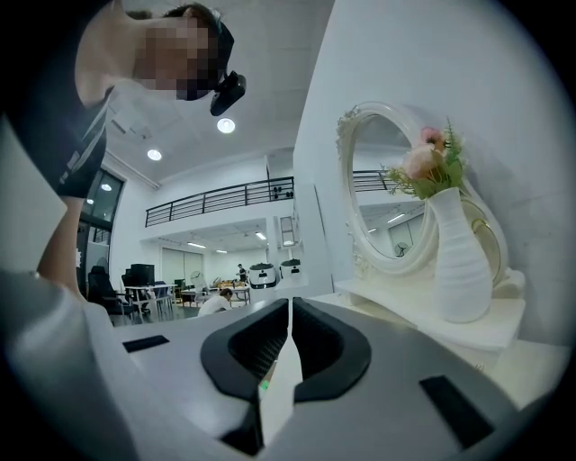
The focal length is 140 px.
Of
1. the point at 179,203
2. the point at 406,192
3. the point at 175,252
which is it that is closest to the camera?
the point at 406,192

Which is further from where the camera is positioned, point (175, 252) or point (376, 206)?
point (175, 252)

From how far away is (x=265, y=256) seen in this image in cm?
569.6

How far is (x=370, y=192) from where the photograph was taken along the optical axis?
51.4 cm

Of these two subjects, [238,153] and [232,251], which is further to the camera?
[232,251]

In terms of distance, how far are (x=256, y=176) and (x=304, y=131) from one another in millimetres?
2921

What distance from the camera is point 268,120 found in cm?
391.4

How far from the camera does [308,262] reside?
1.335m

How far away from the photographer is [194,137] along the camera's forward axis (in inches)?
146.88

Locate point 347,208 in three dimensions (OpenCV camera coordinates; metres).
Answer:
(0.314, -0.119, 0.680)

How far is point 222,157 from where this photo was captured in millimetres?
4243

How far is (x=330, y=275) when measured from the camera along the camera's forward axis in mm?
1286

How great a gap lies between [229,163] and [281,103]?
8.827ft

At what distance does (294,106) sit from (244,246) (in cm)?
563.1

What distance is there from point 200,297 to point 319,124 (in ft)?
11.927

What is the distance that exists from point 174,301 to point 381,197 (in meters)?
5.183

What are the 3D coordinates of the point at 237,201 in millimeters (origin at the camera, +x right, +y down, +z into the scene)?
(-1557, -900, 3928)

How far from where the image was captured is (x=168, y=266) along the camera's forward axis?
455.8 centimetres

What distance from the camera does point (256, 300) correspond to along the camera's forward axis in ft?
8.097

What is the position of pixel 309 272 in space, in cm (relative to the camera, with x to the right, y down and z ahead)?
(20.5, 41.3, 131.2)

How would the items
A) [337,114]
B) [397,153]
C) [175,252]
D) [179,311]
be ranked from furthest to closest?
[175,252]
[179,311]
[337,114]
[397,153]

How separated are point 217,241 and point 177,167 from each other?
3348 mm

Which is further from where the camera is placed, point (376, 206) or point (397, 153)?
point (376, 206)
